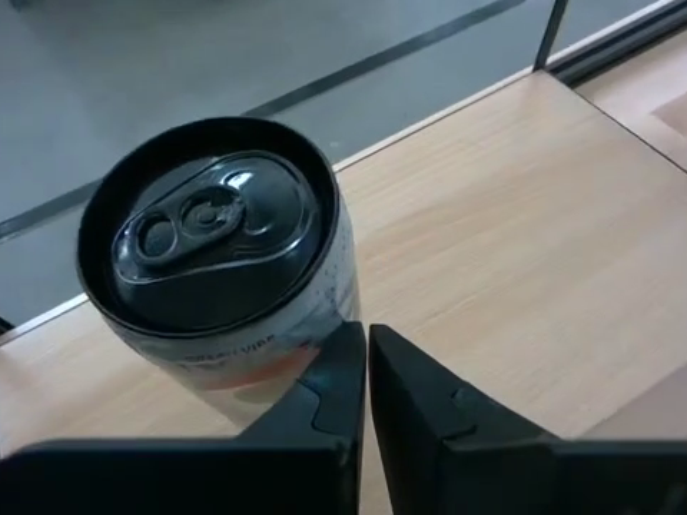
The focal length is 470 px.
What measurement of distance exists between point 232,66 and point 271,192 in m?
1.852

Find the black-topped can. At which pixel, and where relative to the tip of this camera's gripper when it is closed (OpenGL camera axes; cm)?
[211, 272], offset (-3.4, 1.7, 1.0)

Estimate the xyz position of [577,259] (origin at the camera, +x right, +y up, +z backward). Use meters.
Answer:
(0.125, -0.001, -0.253)

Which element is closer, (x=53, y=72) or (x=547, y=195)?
(x=547, y=195)

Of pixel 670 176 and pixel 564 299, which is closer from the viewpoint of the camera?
pixel 564 299

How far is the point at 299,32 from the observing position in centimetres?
184.2

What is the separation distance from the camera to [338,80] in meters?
1.681

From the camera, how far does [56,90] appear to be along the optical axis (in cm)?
179.0

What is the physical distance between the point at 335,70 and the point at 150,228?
1.736m

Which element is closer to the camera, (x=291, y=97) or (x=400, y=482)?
(x=400, y=482)

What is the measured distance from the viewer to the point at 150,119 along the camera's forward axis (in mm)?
1654

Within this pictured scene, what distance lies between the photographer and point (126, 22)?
1.989m

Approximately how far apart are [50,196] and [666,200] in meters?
1.703

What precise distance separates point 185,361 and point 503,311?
0.609 feet

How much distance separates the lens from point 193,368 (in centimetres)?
9.9

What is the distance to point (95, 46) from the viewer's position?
6.291ft

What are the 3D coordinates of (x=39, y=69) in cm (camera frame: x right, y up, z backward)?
(-127.7, 79.0, -187.9)

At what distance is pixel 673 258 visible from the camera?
0.818ft
